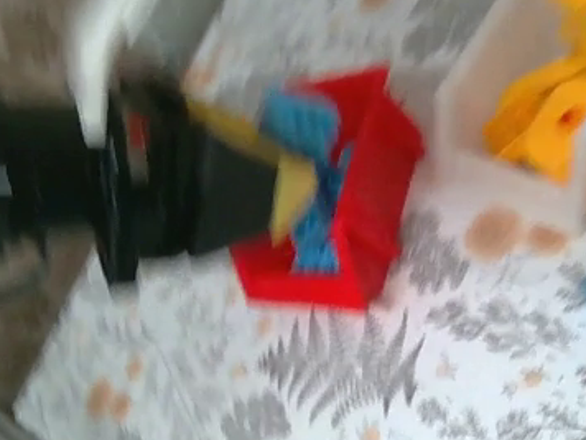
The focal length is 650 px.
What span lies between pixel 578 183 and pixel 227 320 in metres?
0.335

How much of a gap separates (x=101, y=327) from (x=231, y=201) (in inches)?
19.32

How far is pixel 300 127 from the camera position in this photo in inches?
11.94

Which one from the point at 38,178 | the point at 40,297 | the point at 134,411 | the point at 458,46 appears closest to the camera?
the point at 38,178

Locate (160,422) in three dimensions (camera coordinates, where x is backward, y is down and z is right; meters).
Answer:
(-0.581, 0.184, -0.120)

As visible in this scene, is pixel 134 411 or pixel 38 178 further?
pixel 134 411

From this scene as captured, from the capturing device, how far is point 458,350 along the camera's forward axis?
42.2 centimetres

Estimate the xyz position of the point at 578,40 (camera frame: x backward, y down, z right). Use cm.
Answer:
(-38.8, -11.0, 17.5)

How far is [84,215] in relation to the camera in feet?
0.854

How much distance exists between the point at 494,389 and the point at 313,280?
153 mm

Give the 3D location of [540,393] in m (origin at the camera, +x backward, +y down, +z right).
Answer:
(-0.373, 0.105, 0.151)

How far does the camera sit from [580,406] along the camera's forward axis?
1.160ft

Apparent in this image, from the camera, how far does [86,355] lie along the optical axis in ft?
2.314

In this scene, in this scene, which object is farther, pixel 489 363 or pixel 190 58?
pixel 190 58

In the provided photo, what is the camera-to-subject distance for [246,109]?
723 millimetres

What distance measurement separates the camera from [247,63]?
76.3 cm

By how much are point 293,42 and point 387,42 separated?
0.137 meters

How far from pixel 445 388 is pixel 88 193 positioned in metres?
0.269

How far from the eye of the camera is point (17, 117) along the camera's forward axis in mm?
251

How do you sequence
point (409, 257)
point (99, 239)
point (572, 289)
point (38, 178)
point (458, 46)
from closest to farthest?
point (38, 178), point (99, 239), point (572, 289), point (409, 257), point (458, 46)

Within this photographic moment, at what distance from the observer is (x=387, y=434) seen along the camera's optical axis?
1.403ft

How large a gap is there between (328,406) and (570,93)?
10.77 inches

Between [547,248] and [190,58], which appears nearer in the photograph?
[547,248]
